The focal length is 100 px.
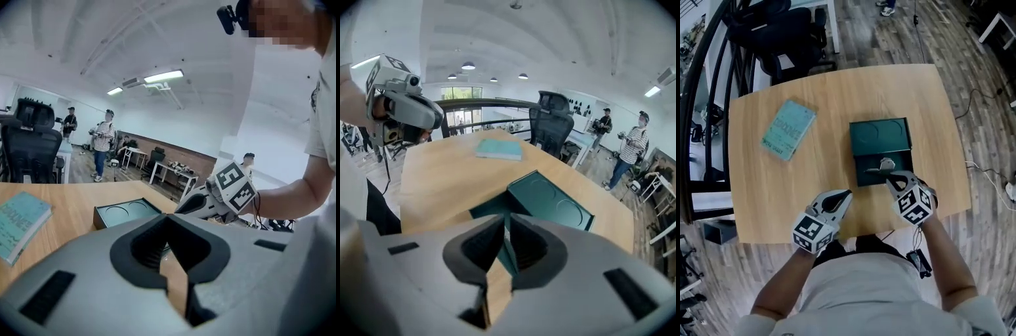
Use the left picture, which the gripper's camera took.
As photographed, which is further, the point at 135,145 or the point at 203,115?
the point at 135,145

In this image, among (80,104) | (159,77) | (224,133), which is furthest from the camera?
(80,104)

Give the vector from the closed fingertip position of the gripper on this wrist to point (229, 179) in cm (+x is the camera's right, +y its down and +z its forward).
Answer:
(11.9, -2.8, 7.0)

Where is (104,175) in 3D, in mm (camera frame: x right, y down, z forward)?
(-1680, 205, 2325)

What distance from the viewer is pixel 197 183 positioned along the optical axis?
3.092 m

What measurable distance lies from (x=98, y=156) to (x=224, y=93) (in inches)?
144.99

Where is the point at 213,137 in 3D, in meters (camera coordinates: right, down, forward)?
(1.386, -0.921, 2.799)

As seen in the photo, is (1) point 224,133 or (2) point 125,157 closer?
(1) point 224,133

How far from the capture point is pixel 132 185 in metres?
0.750

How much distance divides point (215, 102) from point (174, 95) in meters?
1.353

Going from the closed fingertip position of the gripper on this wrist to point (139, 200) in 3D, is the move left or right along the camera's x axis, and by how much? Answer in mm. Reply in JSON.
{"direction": "left", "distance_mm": 140}

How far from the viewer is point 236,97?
104.6cm

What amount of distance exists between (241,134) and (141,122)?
383.6 cm

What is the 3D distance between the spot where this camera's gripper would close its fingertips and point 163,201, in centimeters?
59.7

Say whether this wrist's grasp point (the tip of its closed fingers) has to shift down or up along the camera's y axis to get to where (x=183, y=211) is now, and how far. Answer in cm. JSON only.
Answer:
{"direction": "down", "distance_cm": 6.1}

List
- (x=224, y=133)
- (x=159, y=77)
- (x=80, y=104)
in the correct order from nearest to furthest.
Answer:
(x=159, y=77) → (x=224, y=133) → (x=80, y=104)

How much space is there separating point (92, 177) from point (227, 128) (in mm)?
3832

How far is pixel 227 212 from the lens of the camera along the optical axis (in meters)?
0.177

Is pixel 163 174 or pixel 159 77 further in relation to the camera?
pixel 163 174

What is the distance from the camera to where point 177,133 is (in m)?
3.344

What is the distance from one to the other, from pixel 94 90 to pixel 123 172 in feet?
14.759

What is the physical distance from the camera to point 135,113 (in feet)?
14.234

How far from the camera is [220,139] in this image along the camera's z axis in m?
2.704

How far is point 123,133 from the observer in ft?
15.702

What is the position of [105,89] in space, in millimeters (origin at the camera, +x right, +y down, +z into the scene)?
(-3176, -4030, 3719)

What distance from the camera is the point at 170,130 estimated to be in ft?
11.348

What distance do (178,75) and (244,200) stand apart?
2658 mm
